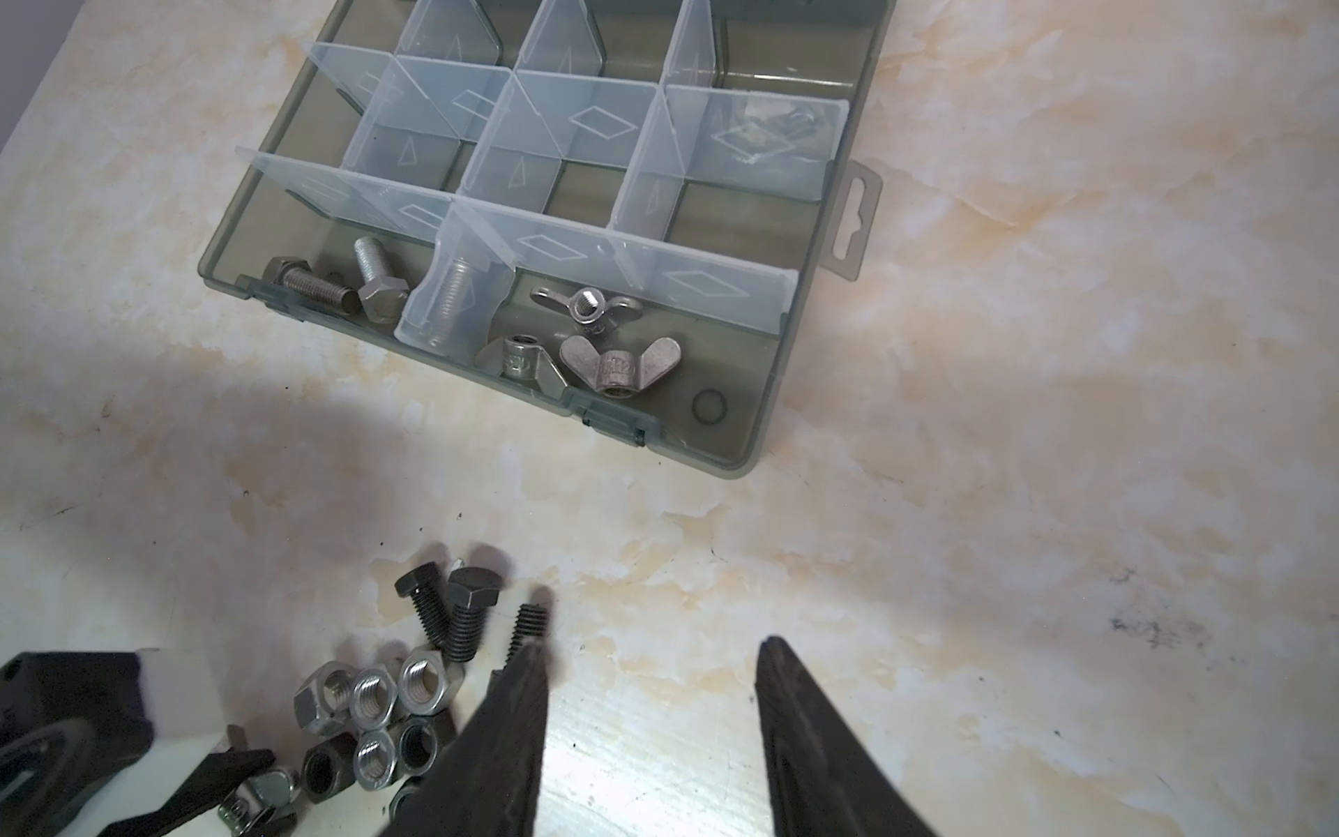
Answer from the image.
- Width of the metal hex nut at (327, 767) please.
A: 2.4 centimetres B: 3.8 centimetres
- A: 2.4 centimetres
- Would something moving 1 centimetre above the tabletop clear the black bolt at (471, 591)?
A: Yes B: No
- B: No
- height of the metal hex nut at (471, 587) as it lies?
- 2.2 centimetres
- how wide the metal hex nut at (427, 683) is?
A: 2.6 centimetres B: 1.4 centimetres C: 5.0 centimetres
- A: 2.6 centimetres
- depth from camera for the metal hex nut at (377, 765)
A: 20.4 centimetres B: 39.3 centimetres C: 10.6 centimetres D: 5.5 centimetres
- A: 20.4 centimetres
